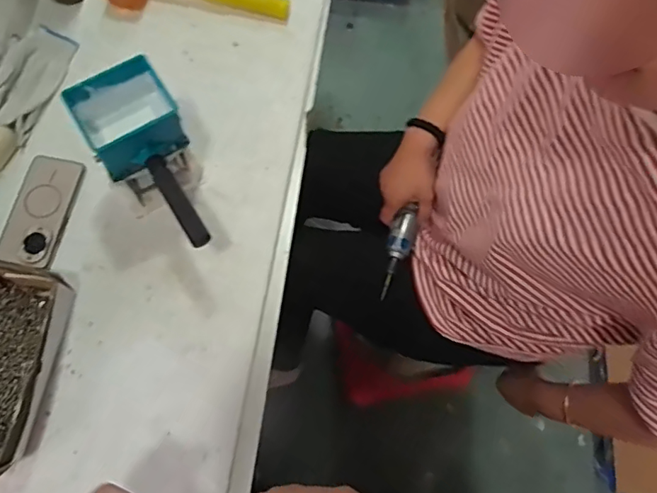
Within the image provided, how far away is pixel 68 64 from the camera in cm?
82.2

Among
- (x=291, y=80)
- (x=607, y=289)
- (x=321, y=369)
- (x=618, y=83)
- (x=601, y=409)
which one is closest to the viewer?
(x=618, y=83)

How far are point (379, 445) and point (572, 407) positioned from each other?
89.6 centimetres

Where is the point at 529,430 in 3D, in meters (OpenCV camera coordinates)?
(0.576, 0.527, 1.517)

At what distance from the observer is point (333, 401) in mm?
1520

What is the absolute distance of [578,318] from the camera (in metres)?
0.645

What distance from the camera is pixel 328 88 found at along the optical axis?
1.922m

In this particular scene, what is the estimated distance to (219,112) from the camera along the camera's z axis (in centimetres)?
80.7

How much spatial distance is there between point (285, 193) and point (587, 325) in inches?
17.24

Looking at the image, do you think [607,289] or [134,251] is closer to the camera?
[607,289]

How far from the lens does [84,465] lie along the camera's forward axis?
0.631m

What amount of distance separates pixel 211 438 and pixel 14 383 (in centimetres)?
24.9

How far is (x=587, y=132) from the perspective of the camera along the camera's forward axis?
500 mm

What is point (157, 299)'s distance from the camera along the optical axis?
2.321 feet

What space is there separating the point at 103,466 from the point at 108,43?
63.5 centimetres

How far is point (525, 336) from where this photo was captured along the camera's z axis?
72.0 centimetres

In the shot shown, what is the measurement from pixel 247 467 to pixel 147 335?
0.712 ft

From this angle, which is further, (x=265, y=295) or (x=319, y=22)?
(x=319, y=22)

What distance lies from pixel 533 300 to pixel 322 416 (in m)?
1.002

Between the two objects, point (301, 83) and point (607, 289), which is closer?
point (607, 289)

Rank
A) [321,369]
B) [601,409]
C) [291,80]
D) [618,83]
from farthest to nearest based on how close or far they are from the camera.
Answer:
[321,369] > [291,80] > [601,409] > [618,83]

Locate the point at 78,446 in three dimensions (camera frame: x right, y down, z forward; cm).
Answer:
(-31.2, 24.9, 63.8)

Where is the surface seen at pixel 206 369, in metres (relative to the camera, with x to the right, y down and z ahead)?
(-0.162, 0.162, 0.681)
